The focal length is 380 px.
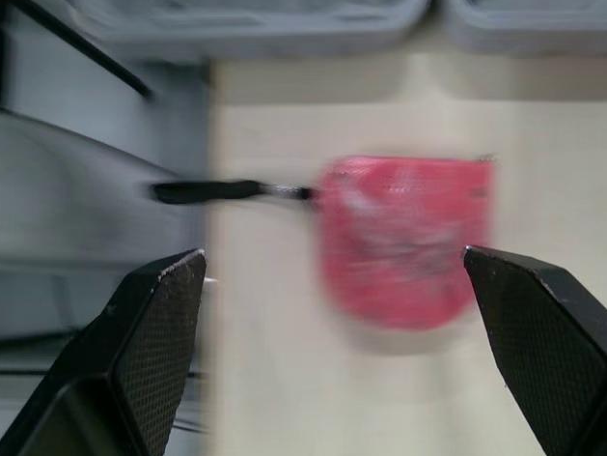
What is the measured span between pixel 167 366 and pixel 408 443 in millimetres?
90

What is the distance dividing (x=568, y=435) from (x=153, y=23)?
0.14m

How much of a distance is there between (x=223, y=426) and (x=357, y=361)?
0.05 metres

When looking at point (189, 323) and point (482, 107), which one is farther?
point (482, 107)

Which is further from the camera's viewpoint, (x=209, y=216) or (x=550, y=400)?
(x=209, y=216)

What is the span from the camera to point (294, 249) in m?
0.13

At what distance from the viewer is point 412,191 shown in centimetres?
12.7

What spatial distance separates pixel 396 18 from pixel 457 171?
0.176 feet

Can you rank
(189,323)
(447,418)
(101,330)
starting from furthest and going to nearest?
1. (447,418)
2. (189,323)
3. (101,330)

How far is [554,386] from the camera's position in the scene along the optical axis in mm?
64

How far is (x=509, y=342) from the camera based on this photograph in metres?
0.08

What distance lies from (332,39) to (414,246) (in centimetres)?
7.4

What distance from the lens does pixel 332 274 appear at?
0.418 ft

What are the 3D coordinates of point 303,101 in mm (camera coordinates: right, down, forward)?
(0, -44, 133)

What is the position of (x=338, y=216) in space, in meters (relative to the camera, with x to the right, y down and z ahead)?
(0.012, -0.004, 0.128)

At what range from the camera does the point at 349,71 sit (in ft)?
0.44

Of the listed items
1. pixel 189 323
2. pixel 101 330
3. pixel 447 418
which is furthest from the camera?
pixel 447 418

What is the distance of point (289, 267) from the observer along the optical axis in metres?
0.13

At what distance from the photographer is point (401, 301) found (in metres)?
0.12

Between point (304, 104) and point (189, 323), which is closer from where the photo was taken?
point (189, 323)

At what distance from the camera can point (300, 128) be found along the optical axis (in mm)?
132

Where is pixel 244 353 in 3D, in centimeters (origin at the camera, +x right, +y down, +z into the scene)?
(-2.0, 4.2, 12.8)

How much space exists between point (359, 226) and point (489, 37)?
0.08 metres
